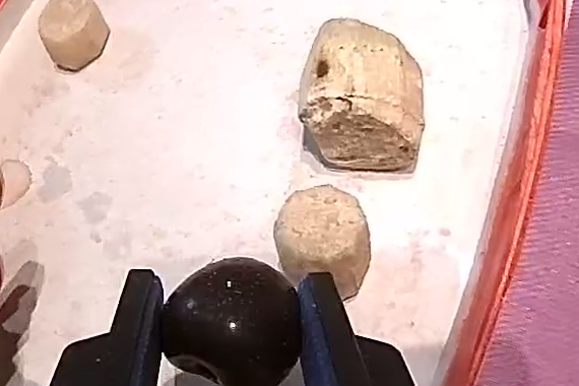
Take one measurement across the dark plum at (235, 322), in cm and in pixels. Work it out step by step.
Actual size ≈ 2.4 cm
Opposite edges: (210, 379), (263, 262)
Size in the image = √((263 - 210)² + (379 - 262)²) = 128 px
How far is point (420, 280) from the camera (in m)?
0.154
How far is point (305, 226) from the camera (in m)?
0.142
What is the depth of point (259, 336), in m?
0.107
